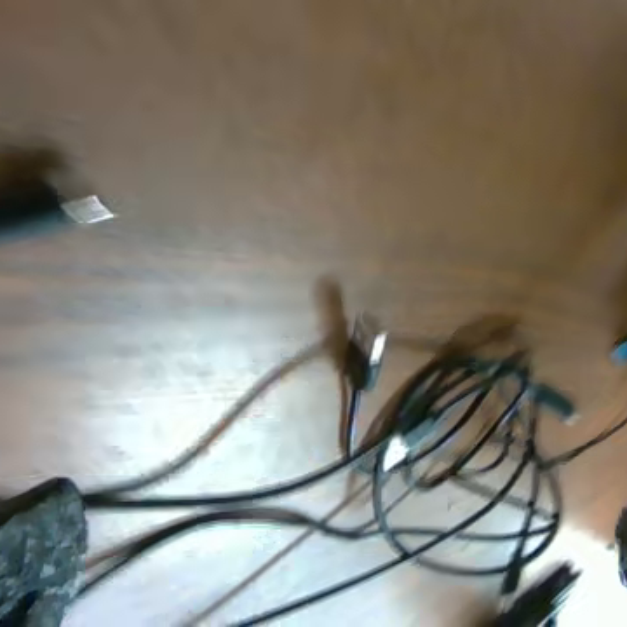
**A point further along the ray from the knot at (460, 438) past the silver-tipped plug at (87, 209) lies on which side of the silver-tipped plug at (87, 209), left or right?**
Left

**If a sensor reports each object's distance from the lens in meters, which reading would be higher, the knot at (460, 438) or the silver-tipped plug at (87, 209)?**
The knot

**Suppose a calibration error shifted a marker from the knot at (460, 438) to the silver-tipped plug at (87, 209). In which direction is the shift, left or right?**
Left

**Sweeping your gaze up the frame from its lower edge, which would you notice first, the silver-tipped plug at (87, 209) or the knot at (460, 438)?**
The knot

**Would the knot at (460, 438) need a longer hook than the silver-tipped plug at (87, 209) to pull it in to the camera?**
Yes

